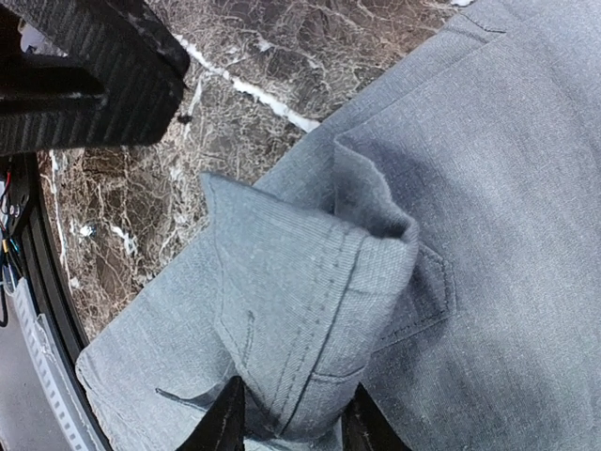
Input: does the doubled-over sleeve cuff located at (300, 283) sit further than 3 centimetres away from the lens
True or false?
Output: True
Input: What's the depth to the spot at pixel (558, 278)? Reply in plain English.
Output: Estimated at 8.5 centimetres.
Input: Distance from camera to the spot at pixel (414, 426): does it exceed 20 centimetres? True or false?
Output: False
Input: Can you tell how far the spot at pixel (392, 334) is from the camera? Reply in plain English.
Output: 10.6 centimetres.
